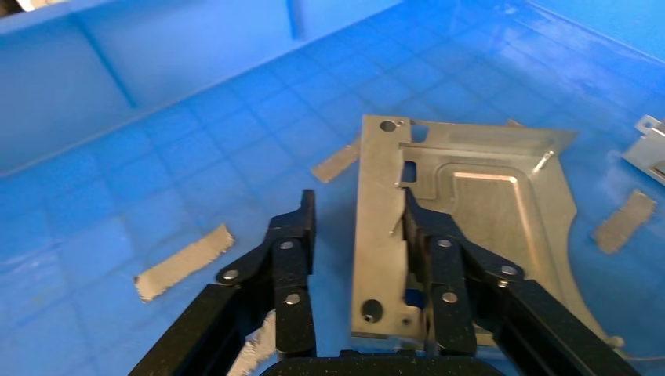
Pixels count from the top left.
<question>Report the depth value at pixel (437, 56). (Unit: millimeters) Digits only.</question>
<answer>337</answer>
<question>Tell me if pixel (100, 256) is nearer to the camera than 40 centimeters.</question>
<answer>Yes</answer>
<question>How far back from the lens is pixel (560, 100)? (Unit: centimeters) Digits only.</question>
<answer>29.6</answer>
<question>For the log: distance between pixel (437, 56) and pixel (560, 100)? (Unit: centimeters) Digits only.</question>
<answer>11.8</answer>
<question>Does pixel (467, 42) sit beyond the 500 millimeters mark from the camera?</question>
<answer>No</answer>
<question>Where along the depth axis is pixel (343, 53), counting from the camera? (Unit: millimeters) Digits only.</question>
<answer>345</answer>
